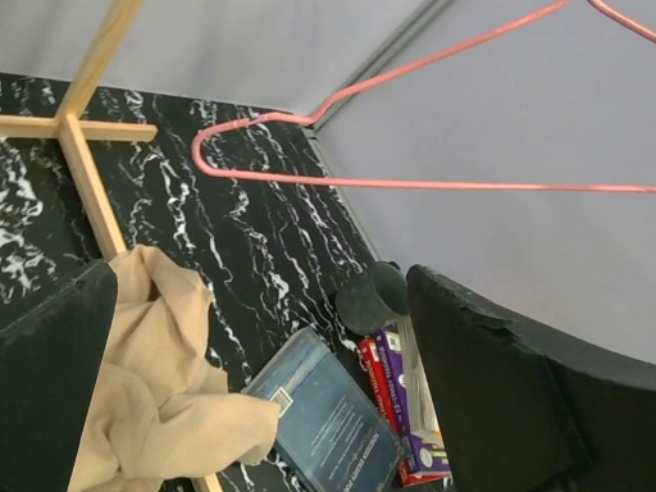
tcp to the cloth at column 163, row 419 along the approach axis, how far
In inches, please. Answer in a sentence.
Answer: Along where the gripper points, the separation between its tips and the cloth at column 163, row 419 is 2.1 in.
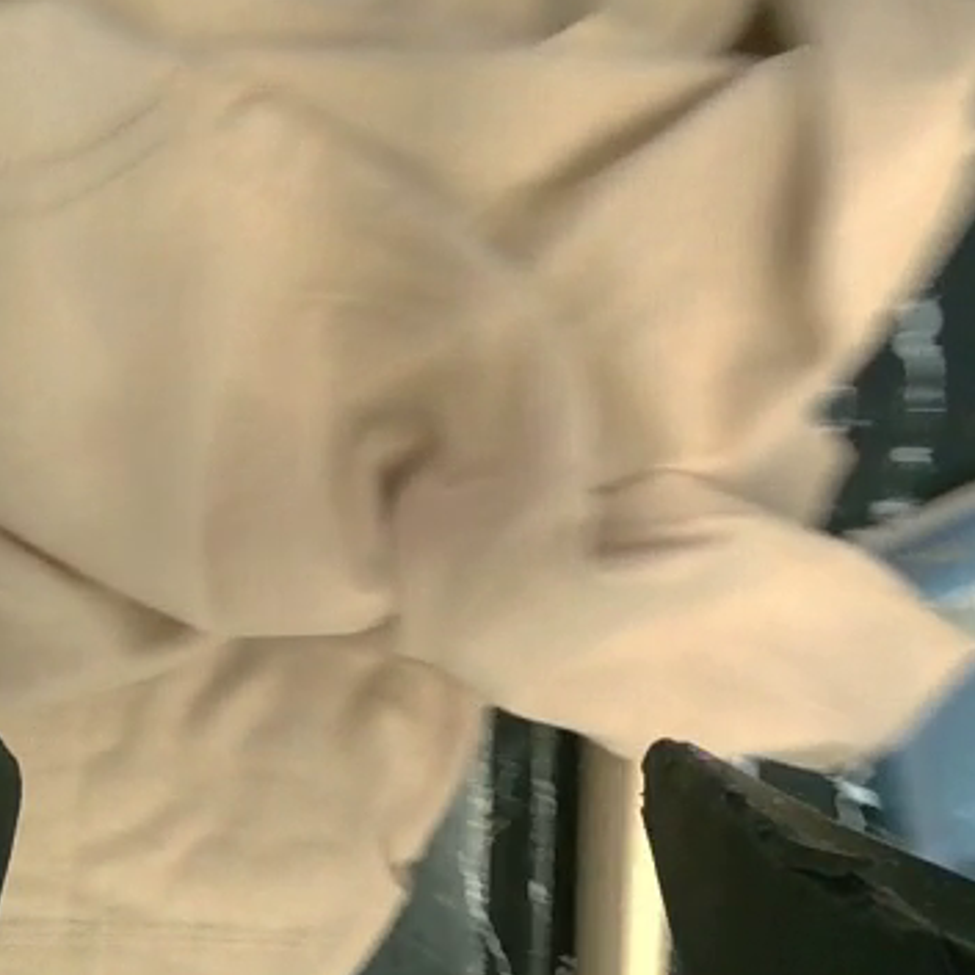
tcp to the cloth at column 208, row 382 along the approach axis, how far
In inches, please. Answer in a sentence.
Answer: Along where the gripper points, the separation between its tips and the cloth at column 208, row 382 is 3.9 in.
